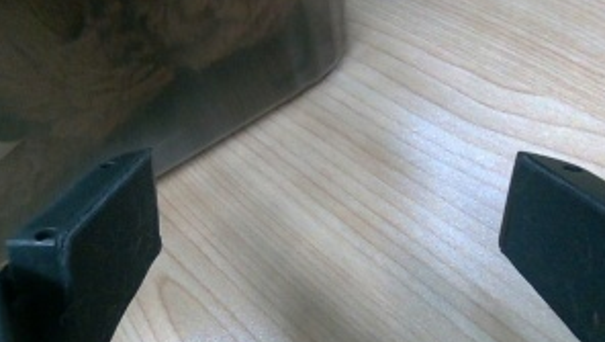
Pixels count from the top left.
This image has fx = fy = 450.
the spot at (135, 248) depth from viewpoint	3.3 in
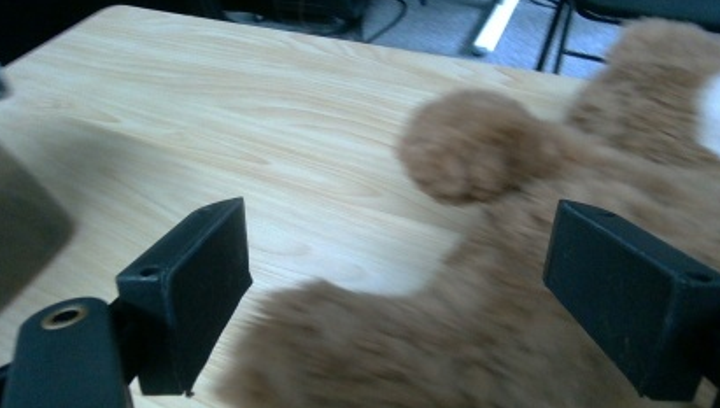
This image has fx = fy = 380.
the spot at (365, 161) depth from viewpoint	11.9 in
